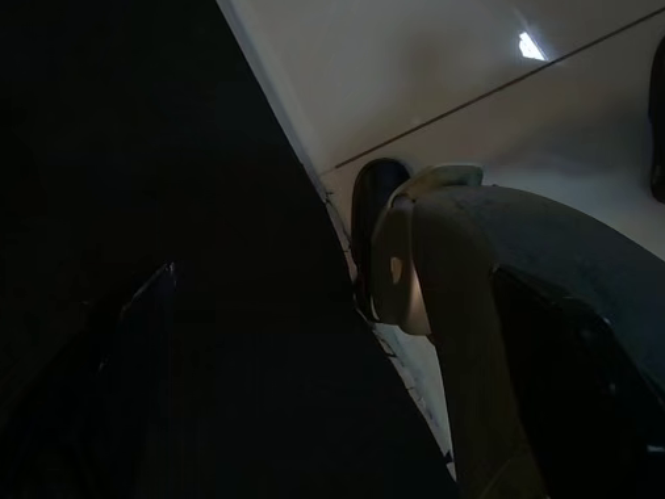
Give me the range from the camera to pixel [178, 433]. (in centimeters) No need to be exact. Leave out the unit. 63
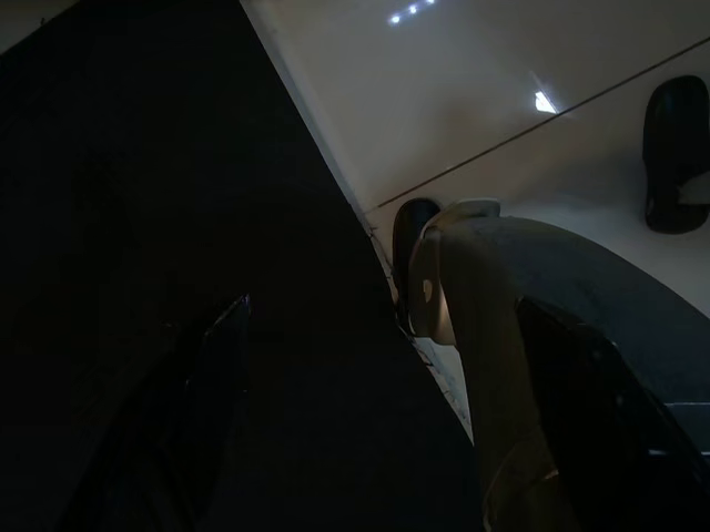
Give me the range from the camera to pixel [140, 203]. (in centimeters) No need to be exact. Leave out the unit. 59
